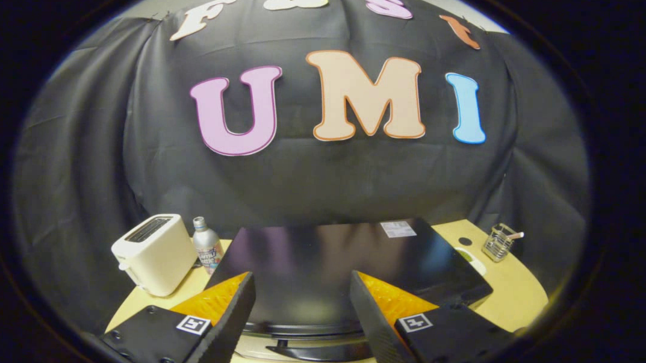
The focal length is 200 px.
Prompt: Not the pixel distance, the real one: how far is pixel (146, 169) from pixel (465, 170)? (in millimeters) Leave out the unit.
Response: 1152

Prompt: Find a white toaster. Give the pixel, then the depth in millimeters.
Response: (155, 253), 270 mm

